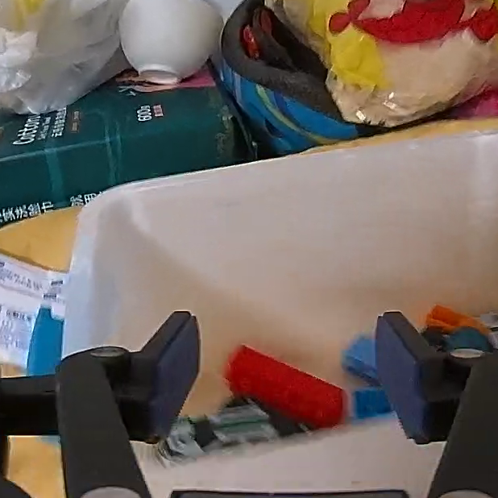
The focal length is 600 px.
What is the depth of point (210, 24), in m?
0.521
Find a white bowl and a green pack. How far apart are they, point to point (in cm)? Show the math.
White bowl: at (171, 32), depth ≈ 50.0 cm
Green pack: at (94, 157), depth ≈ 45.7 cm
Difference across the image ≈ 12.1 cm
Depth difference = 50.0 - 45.7 = 4.3 cm
Straight-line distance = √(difference across the image² + depth difference²) = √(12.1² + 4.3²) = 12.8 cm
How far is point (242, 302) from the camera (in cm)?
34.1
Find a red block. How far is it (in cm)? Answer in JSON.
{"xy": [284, 383], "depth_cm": 32.6}
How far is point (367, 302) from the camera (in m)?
0.361
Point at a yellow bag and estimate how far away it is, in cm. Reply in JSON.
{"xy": [439, 19], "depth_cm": 41.4}
